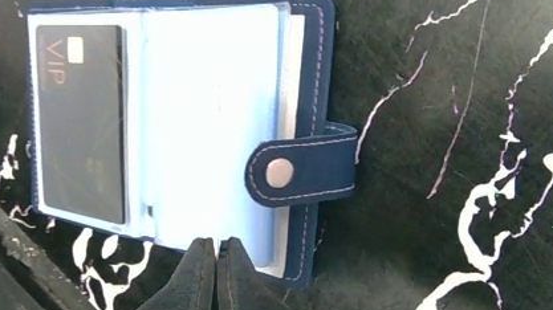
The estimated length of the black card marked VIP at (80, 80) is eight centimetres.
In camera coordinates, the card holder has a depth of twenty-two centimetres.
